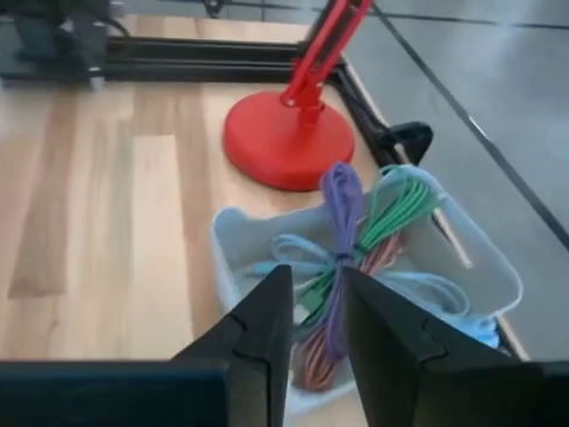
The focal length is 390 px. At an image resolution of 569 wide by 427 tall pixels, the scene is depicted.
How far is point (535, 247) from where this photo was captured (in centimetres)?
176.6

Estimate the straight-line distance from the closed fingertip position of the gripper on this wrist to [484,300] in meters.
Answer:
0.226

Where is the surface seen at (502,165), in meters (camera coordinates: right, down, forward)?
(1.199, -0.265, 2.146)

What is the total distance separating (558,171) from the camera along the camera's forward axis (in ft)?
7.211

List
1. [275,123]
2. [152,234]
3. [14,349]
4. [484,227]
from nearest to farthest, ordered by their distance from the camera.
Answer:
[14,349]
[152,234]
[275,123]
[484,227]

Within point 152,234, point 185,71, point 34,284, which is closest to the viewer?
point 34,284

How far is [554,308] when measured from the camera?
5.089ft

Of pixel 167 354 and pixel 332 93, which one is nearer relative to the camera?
pixel 167 354

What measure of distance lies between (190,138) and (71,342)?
24.7 cm

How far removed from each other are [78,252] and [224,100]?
0.268 metres

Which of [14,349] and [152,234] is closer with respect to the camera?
[14,349]

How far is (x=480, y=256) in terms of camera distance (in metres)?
0.290

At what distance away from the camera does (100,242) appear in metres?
0.330

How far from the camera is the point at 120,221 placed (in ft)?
1.139

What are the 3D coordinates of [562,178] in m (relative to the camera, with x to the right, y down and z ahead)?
(1.534, -0.194, 2.150)

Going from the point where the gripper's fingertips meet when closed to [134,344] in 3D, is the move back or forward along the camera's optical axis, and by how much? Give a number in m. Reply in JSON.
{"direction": "forward", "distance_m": 0.169}

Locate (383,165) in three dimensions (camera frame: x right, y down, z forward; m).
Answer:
(0.116, -0.056, 0.455)

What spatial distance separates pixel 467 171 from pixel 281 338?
7.318 feet

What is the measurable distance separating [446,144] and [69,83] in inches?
82.87

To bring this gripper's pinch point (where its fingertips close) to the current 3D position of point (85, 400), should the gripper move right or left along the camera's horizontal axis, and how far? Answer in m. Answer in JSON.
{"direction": "left", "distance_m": 0.027}

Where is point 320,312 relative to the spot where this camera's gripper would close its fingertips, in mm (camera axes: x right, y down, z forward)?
(19, 56, 182)

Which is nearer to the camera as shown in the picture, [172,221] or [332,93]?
[172,221]

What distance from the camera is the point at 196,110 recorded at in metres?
0.471

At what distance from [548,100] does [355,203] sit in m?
3.134

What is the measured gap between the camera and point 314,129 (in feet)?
1.443

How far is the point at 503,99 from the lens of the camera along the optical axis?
8.710 ft

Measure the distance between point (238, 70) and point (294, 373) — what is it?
39.9 centimetres
